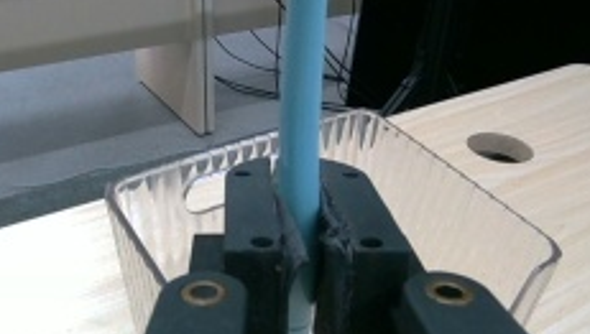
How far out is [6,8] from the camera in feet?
4.247

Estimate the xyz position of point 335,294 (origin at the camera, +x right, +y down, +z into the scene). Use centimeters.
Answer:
(0.6, 1.9, 8.4)

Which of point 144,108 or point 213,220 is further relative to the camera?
point 144,108

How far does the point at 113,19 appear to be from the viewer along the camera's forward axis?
1.451 meters

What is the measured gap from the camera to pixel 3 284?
0.289 metres

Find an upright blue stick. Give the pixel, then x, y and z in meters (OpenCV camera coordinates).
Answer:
[302, 52], at (0.001, -0.018, 0.089)

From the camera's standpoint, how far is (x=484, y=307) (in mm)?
70

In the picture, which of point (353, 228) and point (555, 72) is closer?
point (353, 228)

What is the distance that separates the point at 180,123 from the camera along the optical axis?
1901 millimetres

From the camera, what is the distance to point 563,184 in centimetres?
40.8

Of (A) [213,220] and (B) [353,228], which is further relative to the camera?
(A) [213,220]

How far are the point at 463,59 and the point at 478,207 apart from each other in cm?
136.4

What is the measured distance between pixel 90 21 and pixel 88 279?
1285 mm

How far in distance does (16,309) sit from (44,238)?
59mm

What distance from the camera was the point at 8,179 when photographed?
1558mm

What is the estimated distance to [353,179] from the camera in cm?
10.8

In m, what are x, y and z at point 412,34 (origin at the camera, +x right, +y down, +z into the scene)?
(0.308, -0.353, 1.502)

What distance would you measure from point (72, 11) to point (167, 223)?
1.366 m
